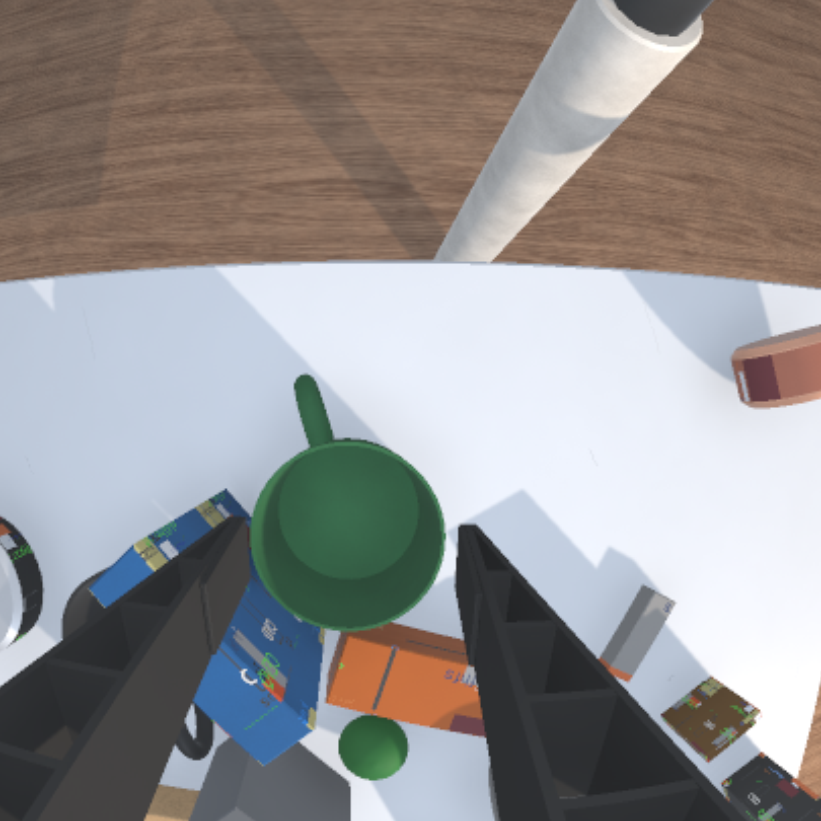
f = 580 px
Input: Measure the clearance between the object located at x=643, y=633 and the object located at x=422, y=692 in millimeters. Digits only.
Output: 58
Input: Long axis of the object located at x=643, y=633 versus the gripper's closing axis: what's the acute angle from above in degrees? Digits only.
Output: 62
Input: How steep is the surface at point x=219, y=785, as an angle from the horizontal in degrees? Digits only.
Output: 90
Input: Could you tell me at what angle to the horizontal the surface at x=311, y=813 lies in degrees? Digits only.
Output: 90
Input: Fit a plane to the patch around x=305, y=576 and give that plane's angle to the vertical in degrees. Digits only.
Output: 3
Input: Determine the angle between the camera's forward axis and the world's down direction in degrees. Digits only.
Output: 6
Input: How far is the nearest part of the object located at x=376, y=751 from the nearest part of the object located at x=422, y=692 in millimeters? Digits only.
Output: 11
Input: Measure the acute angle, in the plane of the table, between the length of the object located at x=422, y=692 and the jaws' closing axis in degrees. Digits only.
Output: 16
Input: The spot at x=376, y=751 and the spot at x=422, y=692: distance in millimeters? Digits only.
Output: 44
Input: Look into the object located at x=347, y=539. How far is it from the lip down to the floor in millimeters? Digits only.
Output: 71
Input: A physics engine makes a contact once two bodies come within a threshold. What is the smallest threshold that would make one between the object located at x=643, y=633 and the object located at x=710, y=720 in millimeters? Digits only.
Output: 54
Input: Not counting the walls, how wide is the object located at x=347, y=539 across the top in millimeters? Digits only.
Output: 80
